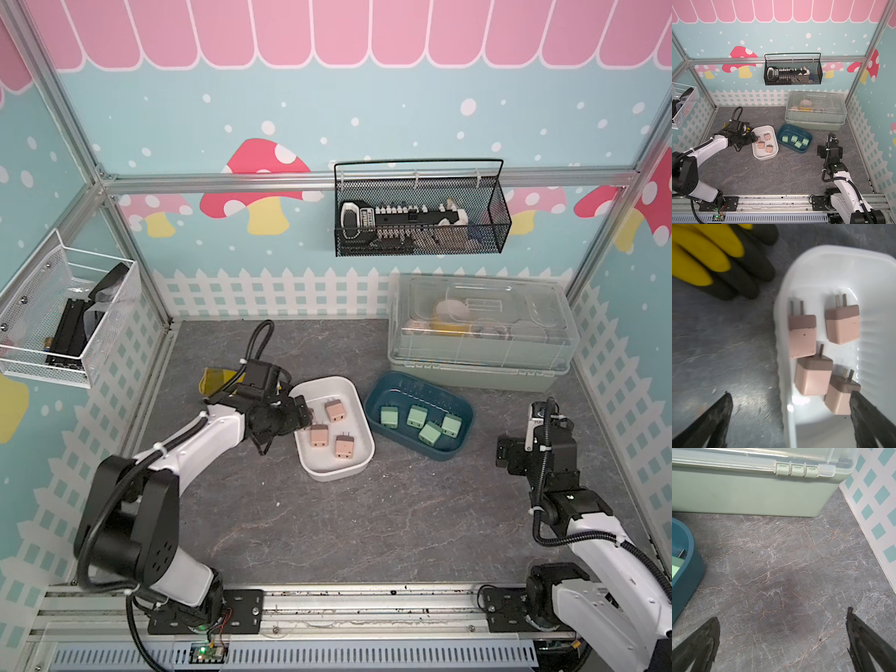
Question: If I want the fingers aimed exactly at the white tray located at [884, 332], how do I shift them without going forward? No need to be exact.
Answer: 0.14 m right, 0.01 m up

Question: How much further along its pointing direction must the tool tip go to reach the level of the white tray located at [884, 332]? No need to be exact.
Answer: 0.10 m

